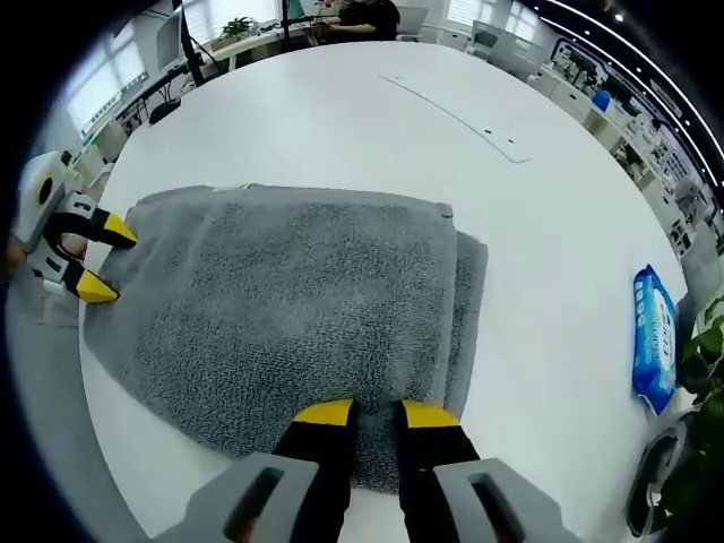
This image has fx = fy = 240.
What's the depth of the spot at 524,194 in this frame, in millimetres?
around 194 mm
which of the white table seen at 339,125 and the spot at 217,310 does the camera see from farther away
the white table seen at 339,125
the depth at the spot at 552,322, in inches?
around 5.8 in
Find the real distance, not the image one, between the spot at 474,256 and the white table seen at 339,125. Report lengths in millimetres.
around 202 mm
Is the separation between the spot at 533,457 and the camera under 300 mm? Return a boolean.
true
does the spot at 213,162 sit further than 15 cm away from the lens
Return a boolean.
true
